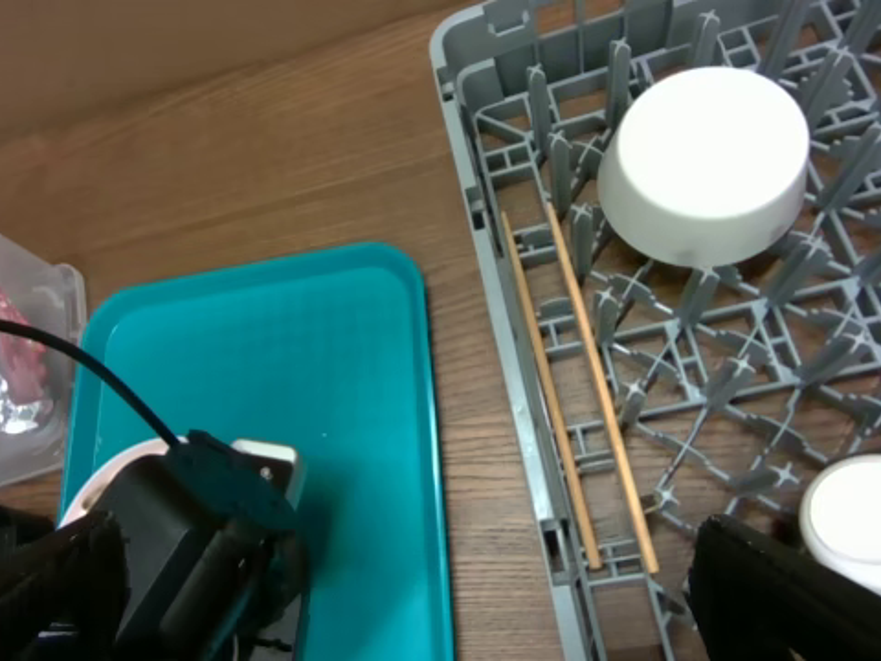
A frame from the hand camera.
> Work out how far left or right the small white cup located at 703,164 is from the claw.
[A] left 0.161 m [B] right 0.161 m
[B] right 0.161 m
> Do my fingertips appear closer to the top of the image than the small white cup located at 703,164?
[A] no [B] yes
[A] no
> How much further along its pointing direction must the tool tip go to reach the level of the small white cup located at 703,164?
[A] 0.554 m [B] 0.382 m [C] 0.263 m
[C] 0.263 m
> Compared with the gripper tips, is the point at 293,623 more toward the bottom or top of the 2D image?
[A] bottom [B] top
[A] bottom
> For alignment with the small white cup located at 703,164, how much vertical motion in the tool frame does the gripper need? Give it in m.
Up 0.018 m
